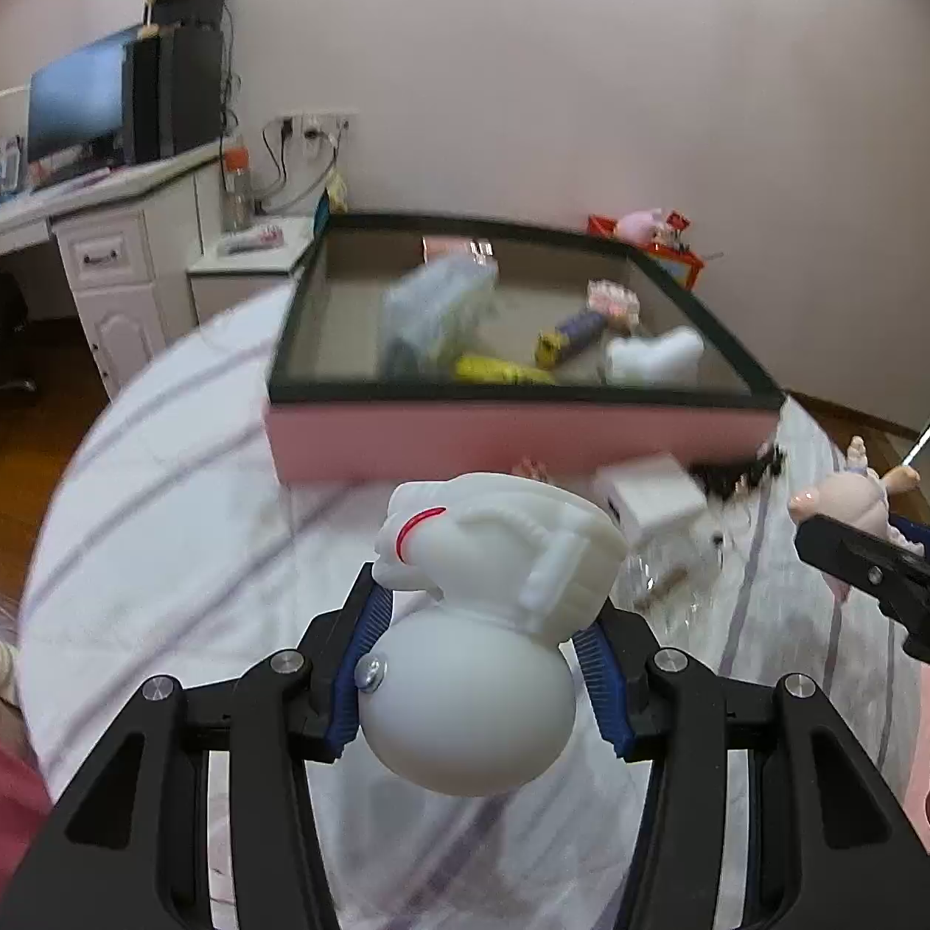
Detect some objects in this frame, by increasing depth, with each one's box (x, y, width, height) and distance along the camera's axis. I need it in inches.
white figurine: [358, 473, 268, 323]; 2.8 in
pink box: [266, 214, 519, 268]; 6.9 in
clear plastic bag: [612, 515, 112, 134]; 7.3 in
white small box: [594, 454, 113, 94]; 8.1 in
clear plastic bag: [379, 253, 119, 124]; 8.4 in
white figurine: [604, 326, 101, 60]; 9.4 in
plastic bottle: [223, 144, 31, 88]; 40.0 in

